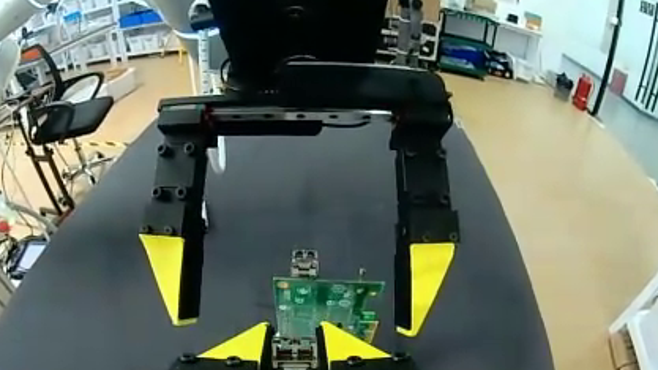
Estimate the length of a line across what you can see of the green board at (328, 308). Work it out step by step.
Real size ≈ 6.0 cm
Edges: (276, 308), (371, 309)
Size in pixels = √((371 − 276)² + (309 − 308)²) = 95 px
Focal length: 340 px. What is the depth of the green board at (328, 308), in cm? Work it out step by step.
Depth = focal length × real size / size in pixels = 340 × 6.0 / 95 = 21.5 cm
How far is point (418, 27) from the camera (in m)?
2.02
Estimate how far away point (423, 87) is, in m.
0.13
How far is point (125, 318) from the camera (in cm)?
31.8
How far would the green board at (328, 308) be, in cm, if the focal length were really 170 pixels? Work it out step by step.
Depth = focal length × real size / size in pixels = 170 × 6.0 / 95 = 10.7 cm
